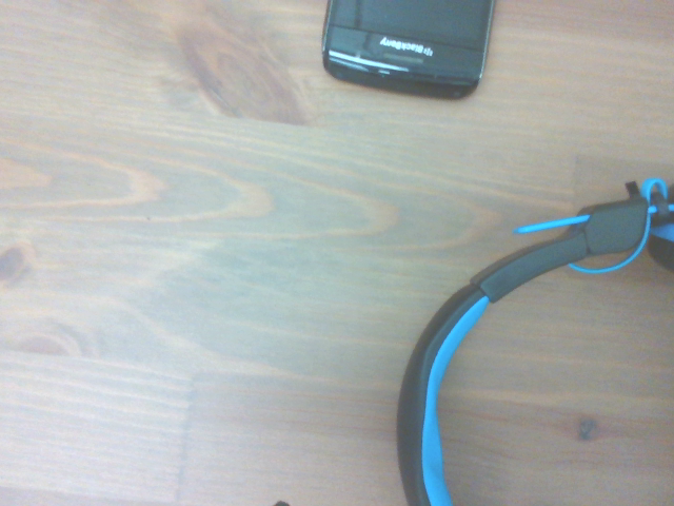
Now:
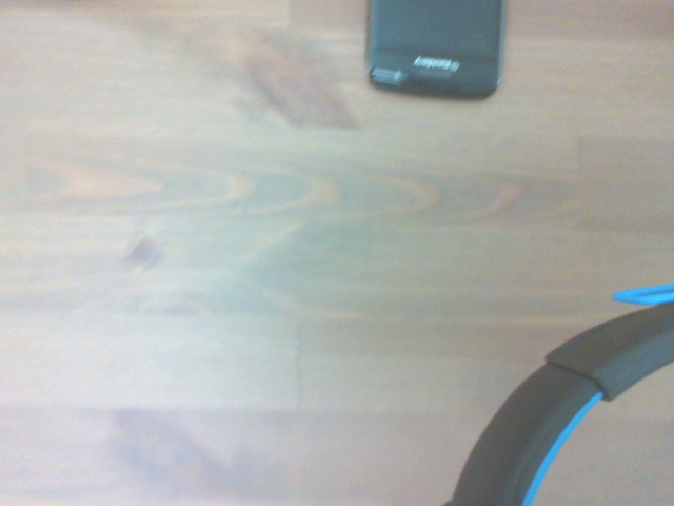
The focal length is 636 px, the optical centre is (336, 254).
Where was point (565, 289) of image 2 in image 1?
[547, 352]
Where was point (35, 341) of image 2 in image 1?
out of view
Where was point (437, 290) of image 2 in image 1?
[383, 340]
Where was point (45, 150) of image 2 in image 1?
out of view
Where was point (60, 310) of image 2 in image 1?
out of view
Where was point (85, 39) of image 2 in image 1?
out of view
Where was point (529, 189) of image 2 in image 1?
[507, 221]
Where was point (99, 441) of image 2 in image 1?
out of view
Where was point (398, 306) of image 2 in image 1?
[332, 356]
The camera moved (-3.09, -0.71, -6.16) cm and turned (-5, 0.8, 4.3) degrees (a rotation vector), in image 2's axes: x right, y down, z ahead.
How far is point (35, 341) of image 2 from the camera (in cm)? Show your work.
In image 1: out of view, so can't triangulate
Depth ≈ 28.4 cm
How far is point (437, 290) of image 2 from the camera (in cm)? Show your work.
In image 1: (383, 340)
Lens distortion: small
Without the rotation = (383, 340) rotated by (5, -0.8, -4.3) degrees = (378, 281)
Parallax in x = 378 − 437 = -59 px
Pixels from centre = 378 − 336 = 42 px
Depth = (focal length × move right − pixels from centre × move ahead) / parallax = (636 × (-3.09) − 42 × (-6.16)) / (-59) = (-1965.24 − (-258.72)) / (-59) = -1706.52 / (-59) = 28.9 cm
